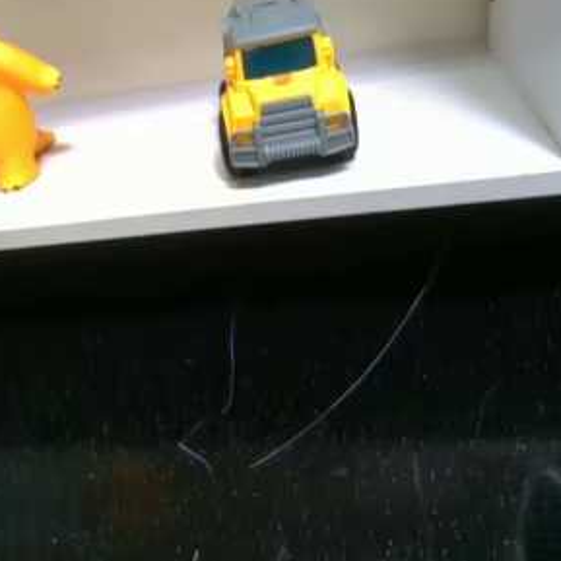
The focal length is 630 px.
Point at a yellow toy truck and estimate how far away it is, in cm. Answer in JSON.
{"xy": [286, 98], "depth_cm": 27.3}
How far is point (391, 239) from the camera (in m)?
0.402
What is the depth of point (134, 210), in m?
0.310
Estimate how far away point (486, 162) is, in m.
0.276
